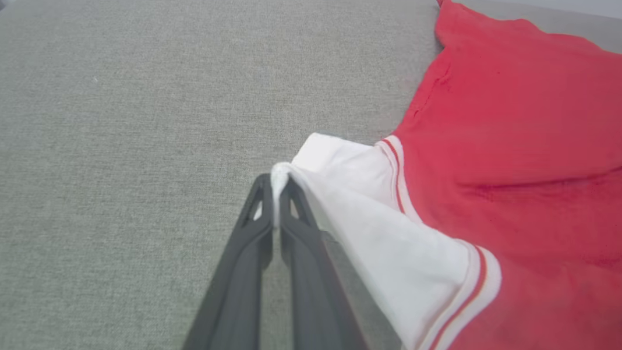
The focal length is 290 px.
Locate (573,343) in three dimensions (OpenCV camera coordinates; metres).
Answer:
(0.131, 0.084, 0.147)

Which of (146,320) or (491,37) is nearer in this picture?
(146,320)

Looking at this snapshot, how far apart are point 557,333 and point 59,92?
355 millimetres

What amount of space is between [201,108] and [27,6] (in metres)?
0.299

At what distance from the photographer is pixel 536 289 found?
0.157m

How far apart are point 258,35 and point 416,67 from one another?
0.152 m

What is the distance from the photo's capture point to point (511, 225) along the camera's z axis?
0.602ft

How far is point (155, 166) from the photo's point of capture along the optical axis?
0.580 feet

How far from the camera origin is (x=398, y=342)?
0.144 metres

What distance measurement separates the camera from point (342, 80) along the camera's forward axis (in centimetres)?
24.0

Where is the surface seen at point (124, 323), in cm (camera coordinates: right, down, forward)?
(-9.3, 7.5, 13.6)

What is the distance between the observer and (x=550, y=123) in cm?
23.1

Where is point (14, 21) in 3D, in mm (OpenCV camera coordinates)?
(-321, -166, 260)

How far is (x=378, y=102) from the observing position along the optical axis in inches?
9.07

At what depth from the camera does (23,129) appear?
0.179 metres

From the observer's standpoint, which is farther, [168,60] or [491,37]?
[491,37]

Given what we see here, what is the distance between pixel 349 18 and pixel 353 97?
0.438 ft

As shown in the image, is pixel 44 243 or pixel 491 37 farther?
pixel 491 37

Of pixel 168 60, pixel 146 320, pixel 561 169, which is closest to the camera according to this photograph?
pixel 146 320

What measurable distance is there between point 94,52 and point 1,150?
113mm

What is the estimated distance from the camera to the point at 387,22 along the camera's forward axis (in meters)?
0.310

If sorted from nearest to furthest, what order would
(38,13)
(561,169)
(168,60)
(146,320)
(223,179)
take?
(146,320) → (223,179) → (561,169) → (168,60) → (38,13)

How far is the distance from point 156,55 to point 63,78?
76 mm
